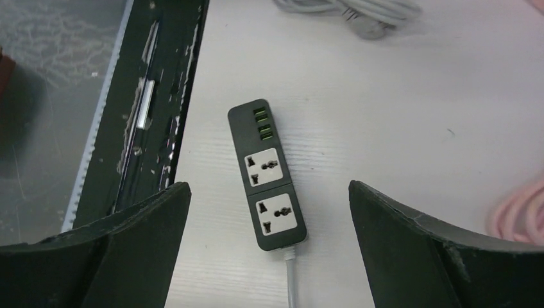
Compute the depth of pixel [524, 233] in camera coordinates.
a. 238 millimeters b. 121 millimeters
a.
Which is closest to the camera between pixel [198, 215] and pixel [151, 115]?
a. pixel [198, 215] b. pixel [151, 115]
a.
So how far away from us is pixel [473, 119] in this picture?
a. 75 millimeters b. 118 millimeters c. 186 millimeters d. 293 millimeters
d.
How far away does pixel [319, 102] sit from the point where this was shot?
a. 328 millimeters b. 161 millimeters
a.
